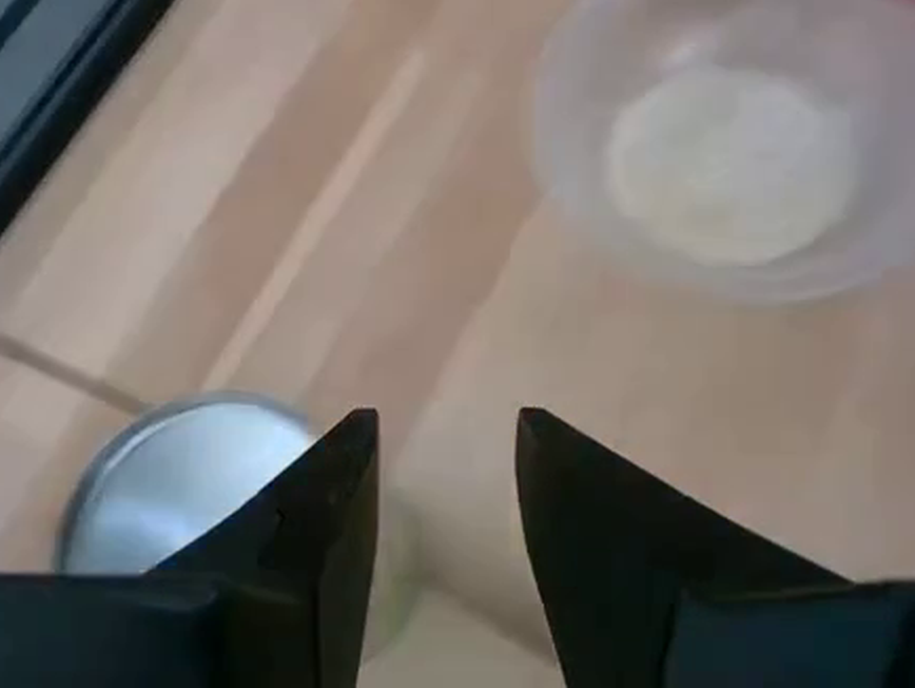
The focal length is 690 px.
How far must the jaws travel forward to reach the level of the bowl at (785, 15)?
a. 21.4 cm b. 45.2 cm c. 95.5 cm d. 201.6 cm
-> a
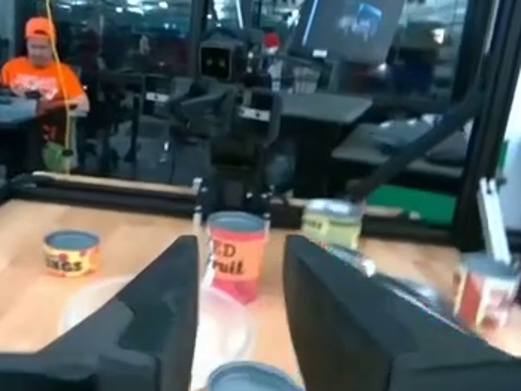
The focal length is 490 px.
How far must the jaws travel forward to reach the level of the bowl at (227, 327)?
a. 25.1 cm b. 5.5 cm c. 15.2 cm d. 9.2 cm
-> a
